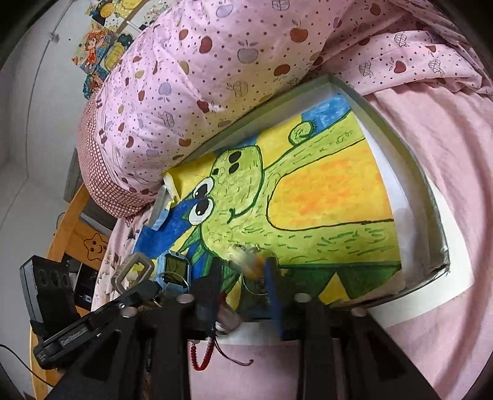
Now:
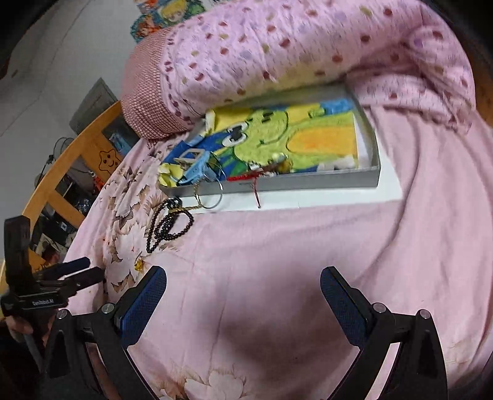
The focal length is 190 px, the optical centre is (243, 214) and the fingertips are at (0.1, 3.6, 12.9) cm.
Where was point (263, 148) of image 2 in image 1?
[236, 225]
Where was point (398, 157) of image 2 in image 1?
[454, 186]
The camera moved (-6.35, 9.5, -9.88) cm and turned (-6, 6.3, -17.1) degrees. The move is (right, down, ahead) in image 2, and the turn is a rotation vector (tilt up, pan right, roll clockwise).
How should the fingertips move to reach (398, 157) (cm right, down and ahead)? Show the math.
In image 1: (454, 186)
Lens distortion: too large to triangulate
Depth by eye ≈ 18.3 cm
Right of the camera ≈ 21.0 cm
Down from the camera ≈ -7.8 cm
Offset = (right, down, depth) - fingertips = (21.0, -7.8, 18.3) - (0.1, 3.6, 12.9) = (20.9, -11.4, 5.4) cm
Between the fingers? no
